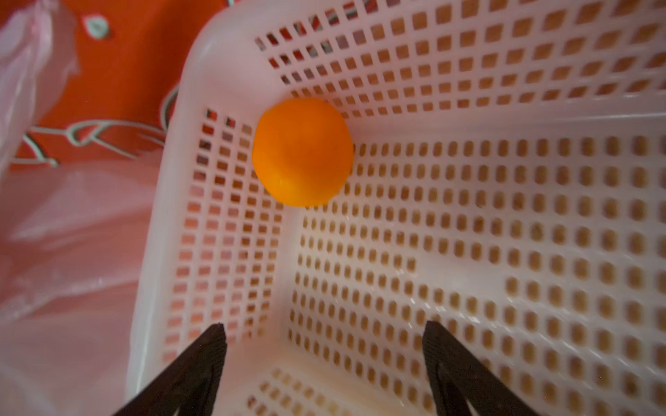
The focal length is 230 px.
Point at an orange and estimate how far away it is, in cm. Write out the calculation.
Pixel: (301, 148)
Endpoints: (252, 152), (352, 152)
Size in the image = 352 - 252 = 100 px
True size ~ 6.7 cm
Depth = focal length * true size / size in the image = 230 * 6.7 / 100 = 15.4 cm
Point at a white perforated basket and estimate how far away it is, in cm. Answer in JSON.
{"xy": [491, 226], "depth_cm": 14.5}
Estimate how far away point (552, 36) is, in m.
0.106
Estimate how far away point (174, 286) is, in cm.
14.8
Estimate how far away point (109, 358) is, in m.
0.143
